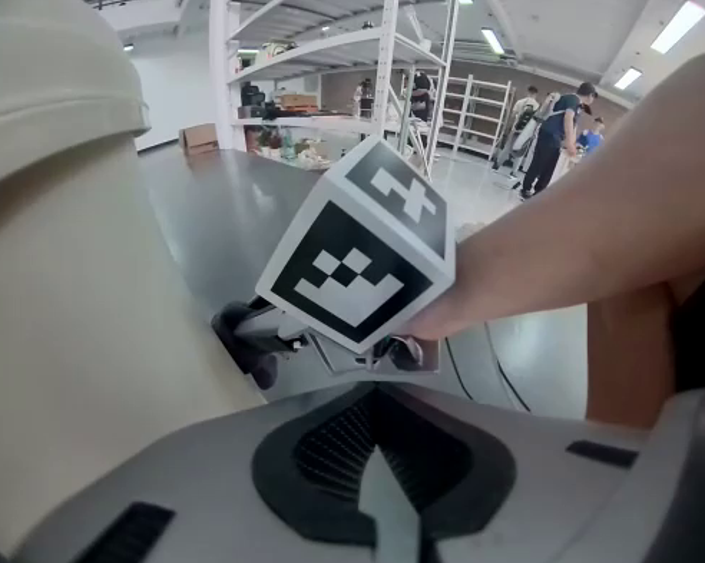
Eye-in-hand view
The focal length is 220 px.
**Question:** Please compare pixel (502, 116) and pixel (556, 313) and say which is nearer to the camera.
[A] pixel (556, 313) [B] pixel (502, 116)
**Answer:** A

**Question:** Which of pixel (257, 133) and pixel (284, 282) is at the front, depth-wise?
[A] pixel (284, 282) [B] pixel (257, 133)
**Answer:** A

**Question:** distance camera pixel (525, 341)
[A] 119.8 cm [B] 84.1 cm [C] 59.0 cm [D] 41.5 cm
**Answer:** D

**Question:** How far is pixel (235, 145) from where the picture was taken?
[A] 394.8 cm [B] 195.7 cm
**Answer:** B

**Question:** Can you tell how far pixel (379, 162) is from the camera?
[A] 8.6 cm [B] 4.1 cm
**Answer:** A

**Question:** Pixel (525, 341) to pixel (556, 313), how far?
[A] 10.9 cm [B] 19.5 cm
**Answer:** B

